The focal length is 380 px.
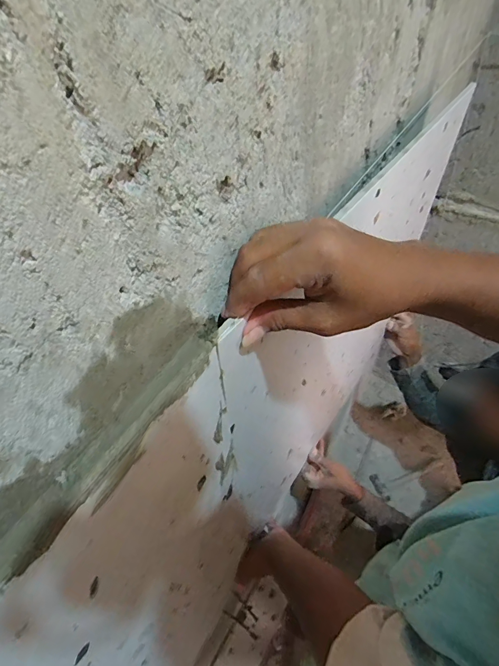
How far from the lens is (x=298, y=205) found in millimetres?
317

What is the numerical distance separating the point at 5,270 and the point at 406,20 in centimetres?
43.9

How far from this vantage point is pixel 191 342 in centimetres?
24.6

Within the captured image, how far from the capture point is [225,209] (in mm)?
232

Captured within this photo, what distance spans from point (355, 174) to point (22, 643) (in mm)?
462

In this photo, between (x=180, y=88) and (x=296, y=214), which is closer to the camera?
(x=180, y=88)

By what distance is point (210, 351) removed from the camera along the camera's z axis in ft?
0.794

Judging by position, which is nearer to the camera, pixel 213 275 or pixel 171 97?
pixel 171 97

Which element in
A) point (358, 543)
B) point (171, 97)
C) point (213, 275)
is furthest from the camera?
point (358, 543)

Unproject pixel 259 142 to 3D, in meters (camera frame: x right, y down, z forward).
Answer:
(0.006, -0.118, 0.234)

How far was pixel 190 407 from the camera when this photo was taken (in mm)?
243

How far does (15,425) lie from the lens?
0.516 feet

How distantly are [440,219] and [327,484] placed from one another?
0.777m

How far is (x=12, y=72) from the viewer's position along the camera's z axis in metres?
0.109

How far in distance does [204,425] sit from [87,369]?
0.374ft

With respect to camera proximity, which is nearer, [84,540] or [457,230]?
[84,540]

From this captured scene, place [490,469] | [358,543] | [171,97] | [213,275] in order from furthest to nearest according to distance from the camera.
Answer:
1. [358,543]
2. [490,469]
3. [213,275]
4. [171,97]

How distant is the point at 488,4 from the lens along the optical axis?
70.3 centimetres

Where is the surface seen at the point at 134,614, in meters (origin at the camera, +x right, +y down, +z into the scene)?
(-0.093, 0.227, 0.306)

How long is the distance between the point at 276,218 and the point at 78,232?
17.6cm

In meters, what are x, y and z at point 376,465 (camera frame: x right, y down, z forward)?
(0.470, 0.490, 1.403)

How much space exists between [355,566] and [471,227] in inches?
43.24

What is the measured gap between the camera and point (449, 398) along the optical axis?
40.79 inches
